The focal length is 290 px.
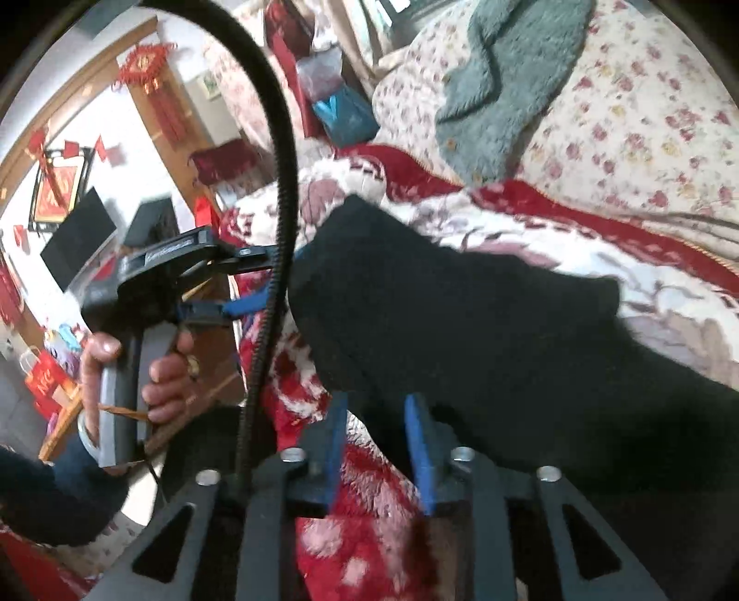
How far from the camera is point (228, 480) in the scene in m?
0.064

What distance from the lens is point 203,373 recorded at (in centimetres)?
82.8

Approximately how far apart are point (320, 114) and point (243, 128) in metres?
0.699

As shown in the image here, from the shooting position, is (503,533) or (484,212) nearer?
(503,533)

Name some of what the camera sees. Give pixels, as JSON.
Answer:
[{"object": "black ribbed cable", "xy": [287, 185]}, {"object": "pants", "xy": [485, 333]}]

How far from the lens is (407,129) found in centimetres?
64.7

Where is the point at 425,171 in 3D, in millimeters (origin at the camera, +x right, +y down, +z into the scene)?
(130, -371, 600)

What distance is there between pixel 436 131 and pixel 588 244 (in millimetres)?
485

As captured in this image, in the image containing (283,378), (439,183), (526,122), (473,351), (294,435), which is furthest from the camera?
(439,183)

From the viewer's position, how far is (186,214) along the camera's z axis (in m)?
1.549

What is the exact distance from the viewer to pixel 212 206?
1355mm

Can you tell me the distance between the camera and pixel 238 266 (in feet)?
0.620

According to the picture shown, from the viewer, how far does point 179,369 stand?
190 millimetres

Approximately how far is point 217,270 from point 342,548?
19.8 centimetres

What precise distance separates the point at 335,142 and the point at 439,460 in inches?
51.97

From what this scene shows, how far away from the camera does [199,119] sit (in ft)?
4.165

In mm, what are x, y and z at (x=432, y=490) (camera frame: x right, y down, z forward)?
(16, 43, 65)

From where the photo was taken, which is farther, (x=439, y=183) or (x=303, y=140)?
(x=303, y=140)
